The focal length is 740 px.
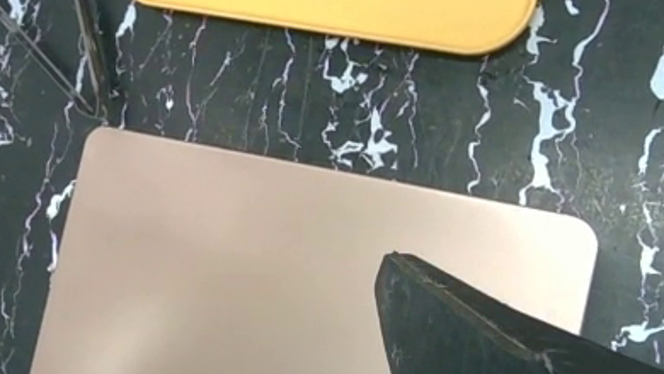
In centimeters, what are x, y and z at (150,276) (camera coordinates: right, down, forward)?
(-11.7, 5.8, 46.4)

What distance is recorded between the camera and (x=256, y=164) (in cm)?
44.8

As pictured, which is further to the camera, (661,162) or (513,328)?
(661,162)

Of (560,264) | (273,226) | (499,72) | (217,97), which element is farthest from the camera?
(217,97)

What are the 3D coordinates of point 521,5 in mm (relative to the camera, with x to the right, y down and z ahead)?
(111, -110, 473)

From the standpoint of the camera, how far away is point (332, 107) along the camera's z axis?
0.509 meters

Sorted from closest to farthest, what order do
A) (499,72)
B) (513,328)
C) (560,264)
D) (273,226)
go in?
(513,328)
(560,264)
(273,226)
(499,72)

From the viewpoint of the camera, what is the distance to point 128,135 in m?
0.485

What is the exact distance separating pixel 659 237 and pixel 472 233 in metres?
0.108

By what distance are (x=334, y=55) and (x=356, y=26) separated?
24mm

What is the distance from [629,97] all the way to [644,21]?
45mm

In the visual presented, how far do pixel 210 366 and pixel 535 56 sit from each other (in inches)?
10.62

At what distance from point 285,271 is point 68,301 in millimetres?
158

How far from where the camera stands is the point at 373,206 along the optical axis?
0.423 metres

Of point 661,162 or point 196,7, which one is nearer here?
point 661,162

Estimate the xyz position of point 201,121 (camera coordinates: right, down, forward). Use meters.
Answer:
(-0.098, -0.049, 0.540)

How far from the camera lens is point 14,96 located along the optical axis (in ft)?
1.984

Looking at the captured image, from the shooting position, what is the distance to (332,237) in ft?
1.409

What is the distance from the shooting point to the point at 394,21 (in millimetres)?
499

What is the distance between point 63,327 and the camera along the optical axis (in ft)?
1.570

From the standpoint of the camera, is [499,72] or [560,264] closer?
[560,264]

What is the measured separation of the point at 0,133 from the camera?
1.981 feet

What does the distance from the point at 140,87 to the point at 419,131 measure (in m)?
0.220
